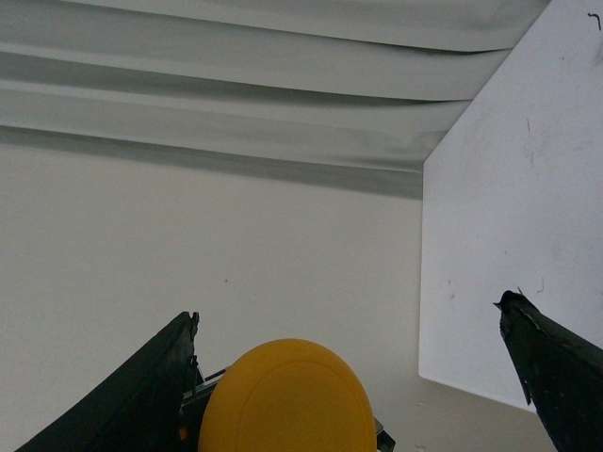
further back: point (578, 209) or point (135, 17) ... point (135, 17)
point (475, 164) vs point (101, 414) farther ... point (475, 164)
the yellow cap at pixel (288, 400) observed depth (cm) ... 7.8
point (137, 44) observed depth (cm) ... 52.2
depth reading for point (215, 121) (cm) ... 71.6
